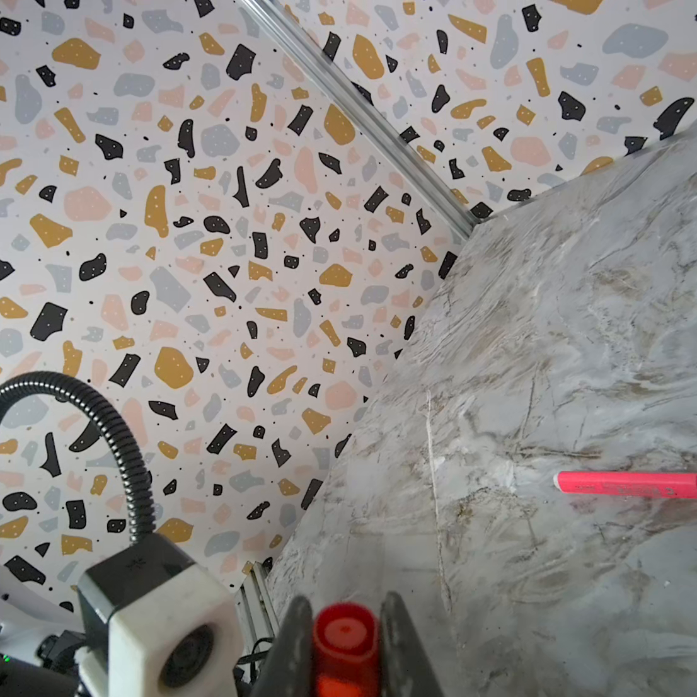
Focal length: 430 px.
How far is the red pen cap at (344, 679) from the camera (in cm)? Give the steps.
Physical size ~ 1.1 cm
Opposite edges: (313, 679), (378, 680)
Size in the image = sqrt((378 - 313)**2 + (680 - 679)**2) = 65 px
Distance = focal length * physical size / size in the image = 430 * 1.1 / 65 = 7.3 cm
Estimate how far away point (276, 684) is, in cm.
6.6
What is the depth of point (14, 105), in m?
0.625
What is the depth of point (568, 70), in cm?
53.2
